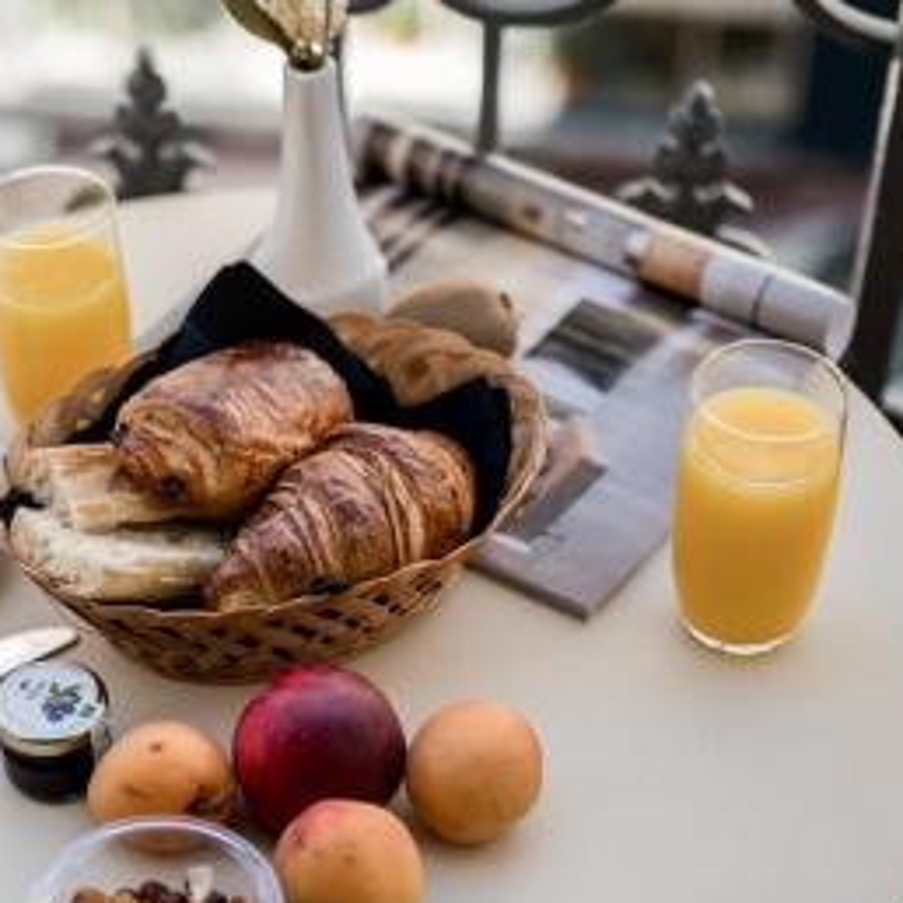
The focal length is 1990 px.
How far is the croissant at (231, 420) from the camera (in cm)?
118.9
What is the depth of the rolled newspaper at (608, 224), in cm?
152.0
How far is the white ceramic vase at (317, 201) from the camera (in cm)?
139.9
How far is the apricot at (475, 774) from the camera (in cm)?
110.1
